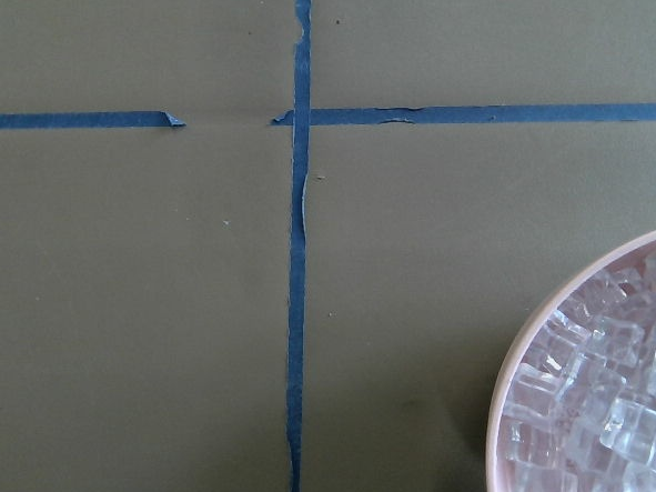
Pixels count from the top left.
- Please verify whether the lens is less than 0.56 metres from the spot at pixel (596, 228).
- Yep.
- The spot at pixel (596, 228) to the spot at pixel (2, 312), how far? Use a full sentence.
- The distance separating the spot at pixel (596, 228) and the spot at pixel (2, 312) is roughly 373 millimetres.
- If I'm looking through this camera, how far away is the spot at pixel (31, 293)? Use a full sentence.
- Relative to the camera, the spot at pixel (31, 293) sits at a depth of 335 millimetres.
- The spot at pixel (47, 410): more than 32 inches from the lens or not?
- Nope.
